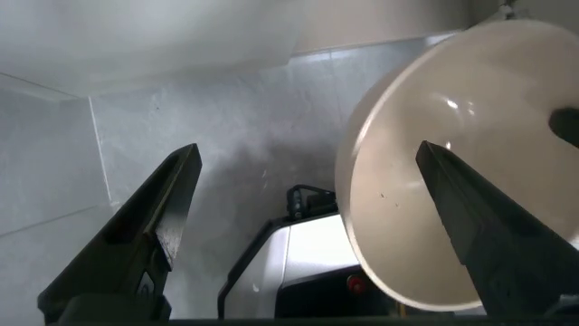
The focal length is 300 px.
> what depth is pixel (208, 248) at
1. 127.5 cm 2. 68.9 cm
2. 68.9 cm
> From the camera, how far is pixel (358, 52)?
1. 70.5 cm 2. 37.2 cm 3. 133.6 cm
1. 70.5 cm
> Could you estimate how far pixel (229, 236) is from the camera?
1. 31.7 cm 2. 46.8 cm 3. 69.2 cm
3. 69.2 cm
